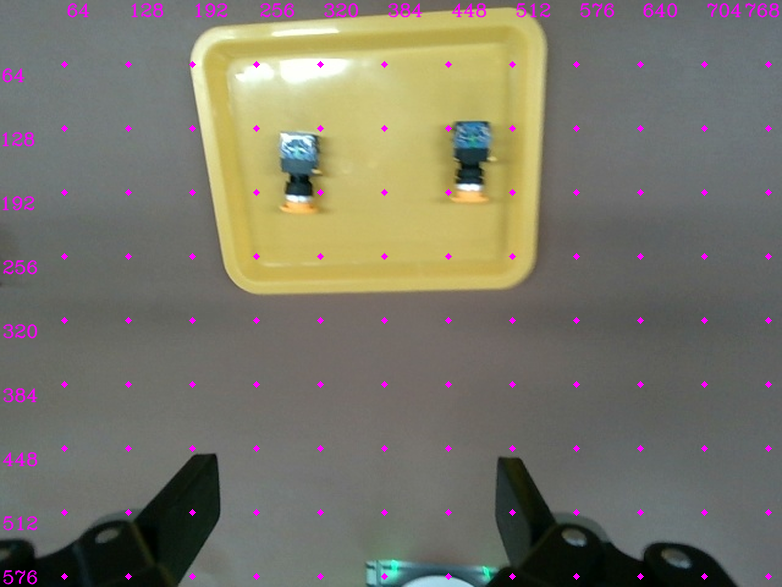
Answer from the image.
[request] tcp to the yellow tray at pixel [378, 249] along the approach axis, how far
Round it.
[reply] About 38 centimetres
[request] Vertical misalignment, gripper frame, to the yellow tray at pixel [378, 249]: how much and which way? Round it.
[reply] Up by 7 centimetres
